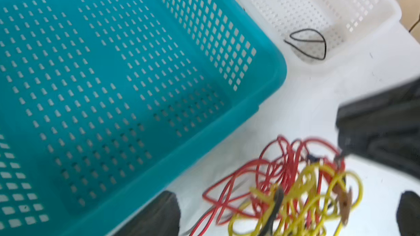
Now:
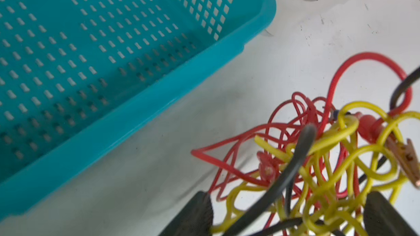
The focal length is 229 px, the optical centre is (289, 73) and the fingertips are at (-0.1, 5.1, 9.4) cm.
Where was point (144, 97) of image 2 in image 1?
[178, 151]
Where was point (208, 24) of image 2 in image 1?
[229, 77]
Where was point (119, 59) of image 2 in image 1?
[154, 106]
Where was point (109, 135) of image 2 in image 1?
[154, 184]
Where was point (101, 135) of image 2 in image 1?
[149, 184]
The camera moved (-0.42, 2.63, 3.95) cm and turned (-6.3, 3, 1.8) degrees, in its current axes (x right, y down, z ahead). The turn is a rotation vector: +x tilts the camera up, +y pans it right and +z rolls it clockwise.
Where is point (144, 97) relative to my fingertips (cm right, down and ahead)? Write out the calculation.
Match in image 1: (178, 151)
Lens distortion: small, but non-square pixels can throw off triangulation
Estimated depth: about 13.4 cm
Right of the camera = (x - centre x) * depth / focal length = (144 - 289) * 13.4 / 229 = -8.5 cm
Down from the camera = (y - centre y) * depth / focal length = (97 - 73) * 13.4 / 229 = 1.4 cm
From the fingertips = (right, down, depth) - fingertips = (-8.5, 1.4, 13.4) - (-0.1, 5.1, 9.4) = (-8.4, -3.7, 4.0) cm
If I closed now, would that point be between the fingertips? no
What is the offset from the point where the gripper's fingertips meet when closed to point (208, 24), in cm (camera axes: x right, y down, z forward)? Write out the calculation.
Match in image 1: (229, 77)
Lens distortion: small, but non-square pixels can throw off triangulation
Estimated depth: about 26.2 cm
Right of the camera: about -9.2 cm
Down from the camera: about -5.3 cm
From the fingertips = (right, down, depth) - fingertips = (-9.2, -5.3, 26.2) - (-0.1, 5.1, 9.4) = (-9.1, -10.4, 16.8) cm
If I closed now, would that point be between the fingertips? no
